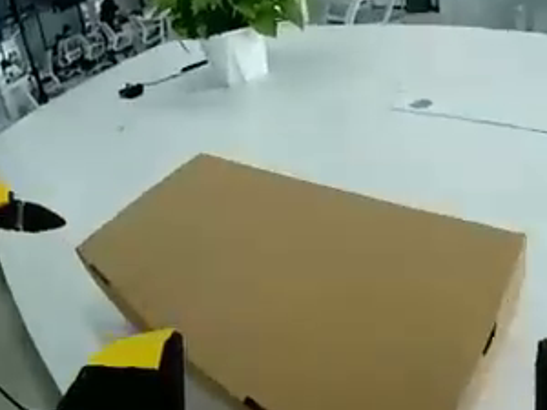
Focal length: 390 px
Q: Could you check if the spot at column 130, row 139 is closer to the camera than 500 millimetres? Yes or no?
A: no
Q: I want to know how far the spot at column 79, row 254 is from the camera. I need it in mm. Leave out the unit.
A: 297
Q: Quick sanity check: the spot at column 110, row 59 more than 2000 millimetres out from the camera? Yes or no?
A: yes
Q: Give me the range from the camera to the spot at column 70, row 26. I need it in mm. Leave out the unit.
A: 5080
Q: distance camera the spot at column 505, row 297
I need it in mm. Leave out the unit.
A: 160
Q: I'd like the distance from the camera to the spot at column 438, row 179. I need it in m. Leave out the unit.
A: 0.402
